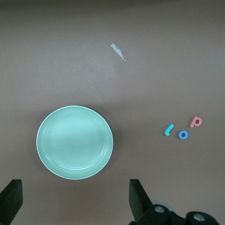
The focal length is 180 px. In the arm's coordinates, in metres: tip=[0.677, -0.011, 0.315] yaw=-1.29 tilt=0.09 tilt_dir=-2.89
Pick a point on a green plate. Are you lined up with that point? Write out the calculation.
Green plate: pixel (75, 142)
Where the gripper would land: (84, 116)
Offset right in the picture ≈ -0.026 m
Offset up in the picture ≈ -0.069 m
Picture right, in the arm's axes = (cos(yaw), sin(yaw)) = (cos(-1.29), sin(-1.29)) = (0.277, -0.961)
Picture up, in the arm's axes = (-sin(yaw), cos(yaw)) = (0.961, 0.277)
Move = offset right × picture right + offset up × picture up = -0.026 × (0.277, -0.961) + (-0.069) × (0.961, 0.277) = (-0.074, 0.006) m
Goal = tip + move = (0.677, -0.011) + (-0.074, 0.006) = (0.603, -0.005) m
Distance to move = √((-0.074)² + 0.006²) = 0.074 m
Lined up (within 0.02 m)? 0.074 ≥ 0.02, so no
